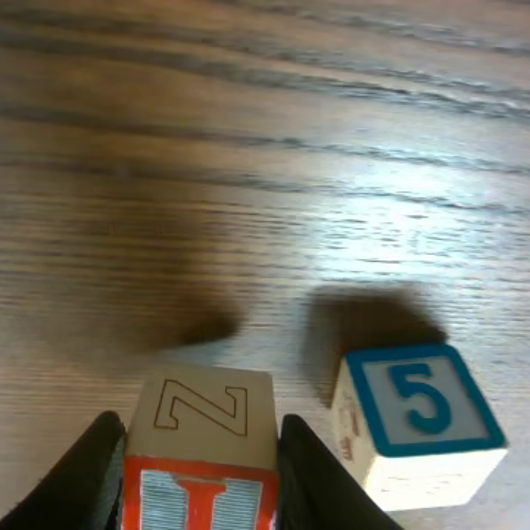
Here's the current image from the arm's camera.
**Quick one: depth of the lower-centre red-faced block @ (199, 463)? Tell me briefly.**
8 cm from the camera.

